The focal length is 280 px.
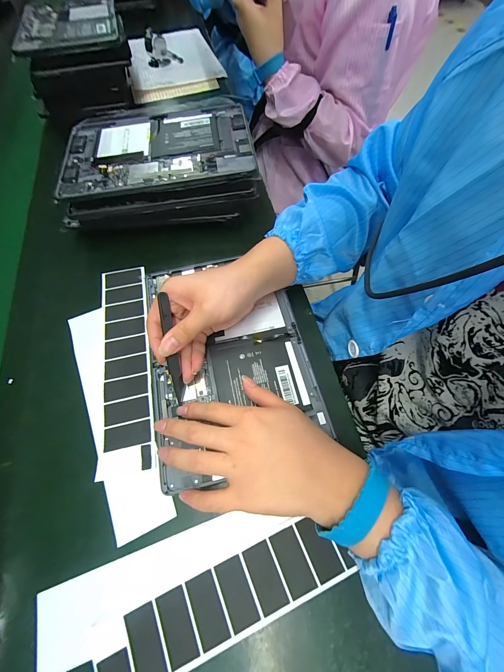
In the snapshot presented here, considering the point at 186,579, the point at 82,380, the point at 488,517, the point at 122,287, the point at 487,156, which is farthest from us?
the point at 122,287

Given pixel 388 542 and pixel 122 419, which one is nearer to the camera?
pixel 388 542

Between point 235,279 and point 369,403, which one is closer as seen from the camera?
point 235,279

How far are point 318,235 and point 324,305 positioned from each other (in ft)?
0.748

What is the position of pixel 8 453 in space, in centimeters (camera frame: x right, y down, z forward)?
(-25.4, 12.3, 29.3)

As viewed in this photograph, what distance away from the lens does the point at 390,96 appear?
49.6 centimetres

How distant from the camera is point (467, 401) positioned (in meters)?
0.228

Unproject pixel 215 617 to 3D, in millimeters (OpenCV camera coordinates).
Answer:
(-31, 240, 234)

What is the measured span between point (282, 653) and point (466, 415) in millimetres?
245

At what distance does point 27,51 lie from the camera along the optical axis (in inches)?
18.65

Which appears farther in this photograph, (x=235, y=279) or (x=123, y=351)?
(x=123, y=351)

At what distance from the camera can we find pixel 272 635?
223 mm

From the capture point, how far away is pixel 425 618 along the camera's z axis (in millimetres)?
166

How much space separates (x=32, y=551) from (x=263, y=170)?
2.677 ft

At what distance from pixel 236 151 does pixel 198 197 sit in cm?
8.3

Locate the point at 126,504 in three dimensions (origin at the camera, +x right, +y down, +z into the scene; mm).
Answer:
(-120, 162, 267)

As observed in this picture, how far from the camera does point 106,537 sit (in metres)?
0.255

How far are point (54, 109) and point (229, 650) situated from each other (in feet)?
2.768

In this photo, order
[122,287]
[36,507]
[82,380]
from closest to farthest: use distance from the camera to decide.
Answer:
1. [36,507]
2. [82,380]
3. [122,287]

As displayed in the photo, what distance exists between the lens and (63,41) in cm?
49.0

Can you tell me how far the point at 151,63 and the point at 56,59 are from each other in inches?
11.57

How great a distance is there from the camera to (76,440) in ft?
0.983

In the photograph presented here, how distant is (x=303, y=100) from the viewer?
0.479 meters
